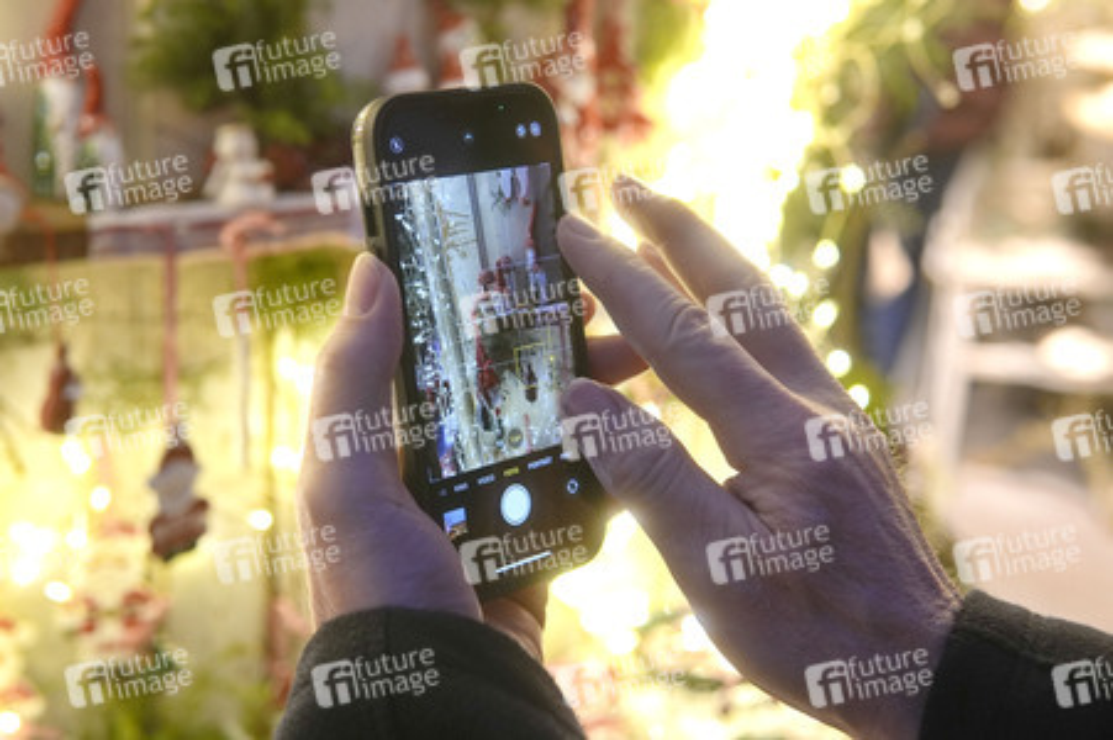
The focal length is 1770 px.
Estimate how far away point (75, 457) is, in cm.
74.0
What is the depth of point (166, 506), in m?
0.704
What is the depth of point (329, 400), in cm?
45.6
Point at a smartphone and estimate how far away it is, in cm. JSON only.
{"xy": [482, 326], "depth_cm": 50.8}
